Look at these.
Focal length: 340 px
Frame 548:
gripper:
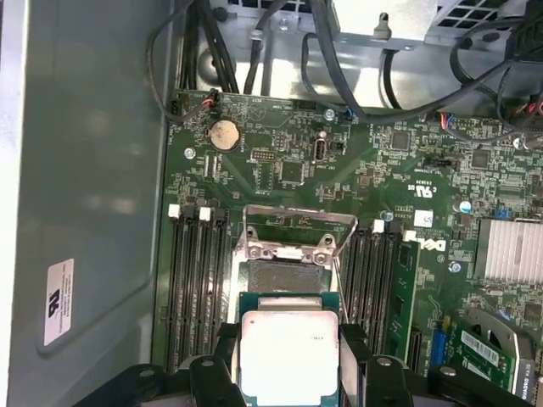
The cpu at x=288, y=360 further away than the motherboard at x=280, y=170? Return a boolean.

false

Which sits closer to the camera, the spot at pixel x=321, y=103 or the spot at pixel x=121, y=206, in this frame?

The nearer one is the spot at pixel x=121, y=206.

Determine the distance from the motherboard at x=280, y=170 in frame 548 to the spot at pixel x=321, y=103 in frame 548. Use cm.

Around 5.6 cm, point to point.

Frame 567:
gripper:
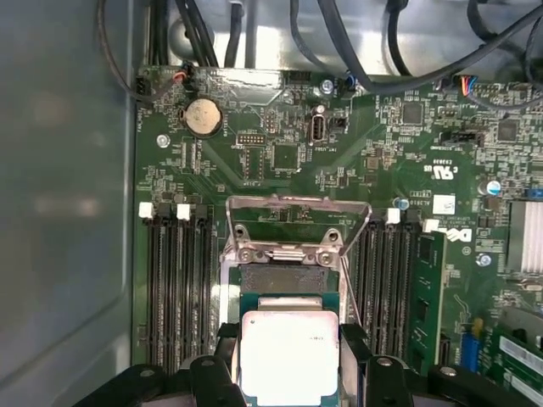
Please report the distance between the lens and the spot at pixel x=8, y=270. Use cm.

Roughly 10.7 cm.

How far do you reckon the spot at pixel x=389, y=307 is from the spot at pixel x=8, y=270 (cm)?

18.8 cm

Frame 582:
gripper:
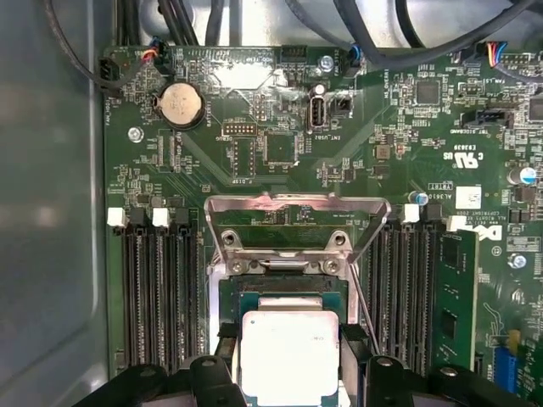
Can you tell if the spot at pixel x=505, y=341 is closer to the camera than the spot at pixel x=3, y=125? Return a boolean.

false

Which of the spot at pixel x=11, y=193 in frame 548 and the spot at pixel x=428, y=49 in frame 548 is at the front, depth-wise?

The spot at pixel x=11, y=193 in frame 548 is nearer.

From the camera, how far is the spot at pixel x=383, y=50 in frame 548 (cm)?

24.7 cm.

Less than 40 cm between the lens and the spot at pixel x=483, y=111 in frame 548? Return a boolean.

true

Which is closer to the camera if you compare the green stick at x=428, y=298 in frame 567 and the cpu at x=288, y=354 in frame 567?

I'd say the cpu.

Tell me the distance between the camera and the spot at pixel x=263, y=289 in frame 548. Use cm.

It's 23.6 cm away.

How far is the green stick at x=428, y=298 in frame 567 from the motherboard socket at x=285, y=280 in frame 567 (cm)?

Approximately 8.0 cm.

